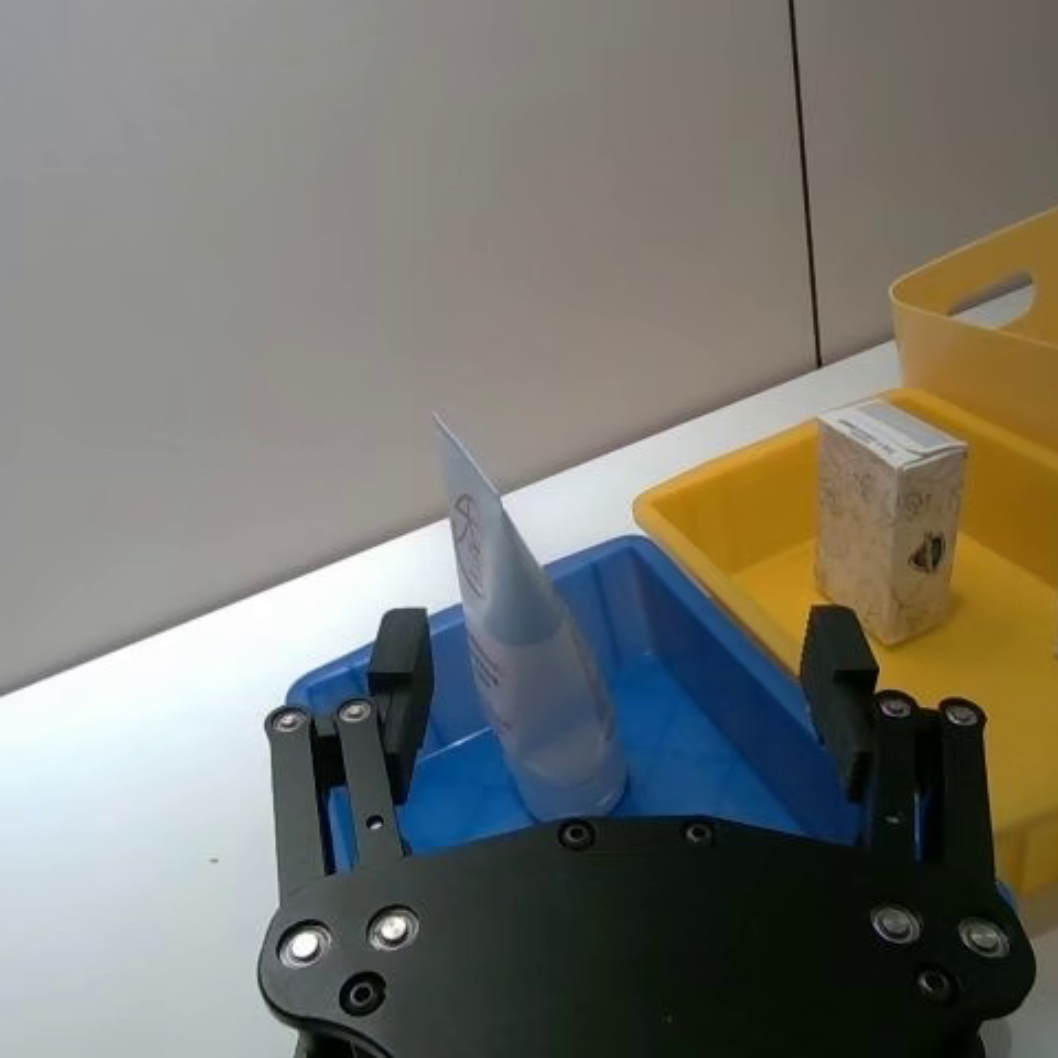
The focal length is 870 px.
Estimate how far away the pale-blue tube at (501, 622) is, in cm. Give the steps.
Physical size ~ 3.3 cm
Edge pixels: (467, 638), (560, 598)
Apparent size = sqrt((560 - 467)**2 + (638 - 598)**2) = 101 px
Distance = focal length * physical size / apparent size = 870 * 3.3 / 101 = 28.4 cm
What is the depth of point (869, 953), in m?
0.10
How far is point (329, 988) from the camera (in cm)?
10.2
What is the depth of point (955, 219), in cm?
62.5
